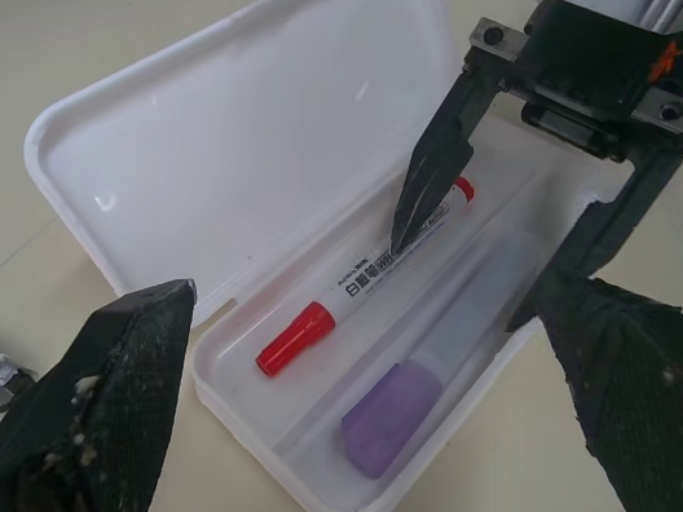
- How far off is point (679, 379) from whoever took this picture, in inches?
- 2.6 inches
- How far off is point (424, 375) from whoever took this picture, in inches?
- 8.0 inches
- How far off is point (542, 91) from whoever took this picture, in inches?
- 7.0 inches
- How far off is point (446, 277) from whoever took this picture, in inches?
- 9.3 inches
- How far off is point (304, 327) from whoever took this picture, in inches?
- 8.4 inches
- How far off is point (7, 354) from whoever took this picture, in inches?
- 8.7 inches
